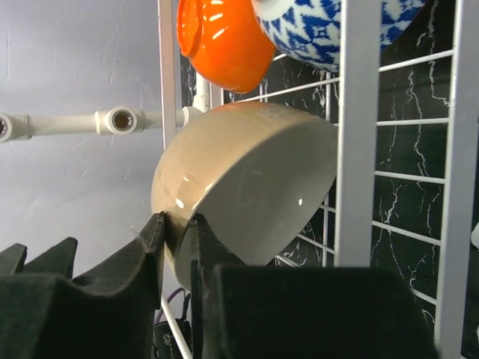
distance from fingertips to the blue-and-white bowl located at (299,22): 11 cm
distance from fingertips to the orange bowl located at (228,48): 16 cm
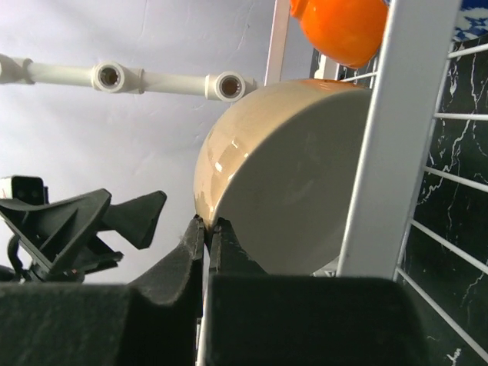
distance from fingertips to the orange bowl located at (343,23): 16 cm
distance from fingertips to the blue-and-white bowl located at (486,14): 13 cm
